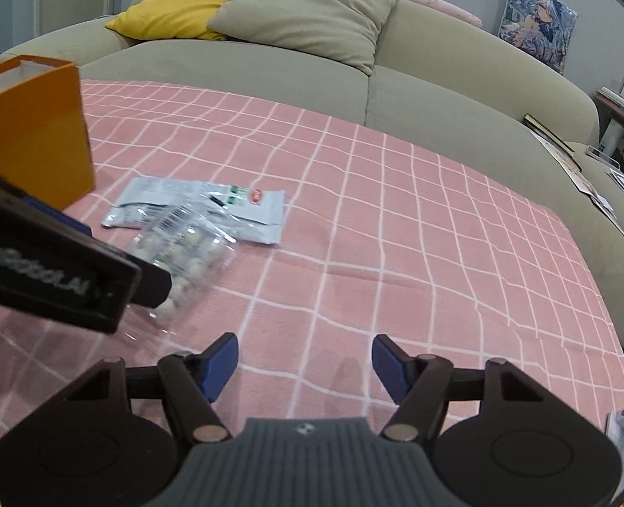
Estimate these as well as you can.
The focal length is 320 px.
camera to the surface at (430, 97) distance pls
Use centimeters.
It's roughly 67.5 cm from the lens.
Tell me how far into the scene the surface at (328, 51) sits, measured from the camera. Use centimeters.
About 69.8 cm from the camera.
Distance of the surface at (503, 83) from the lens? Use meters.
Close to 0.871 m.
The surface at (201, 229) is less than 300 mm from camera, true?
yes
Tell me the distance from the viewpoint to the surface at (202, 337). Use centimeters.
Close to 16.4 cm.
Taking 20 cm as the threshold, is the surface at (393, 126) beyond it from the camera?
yes
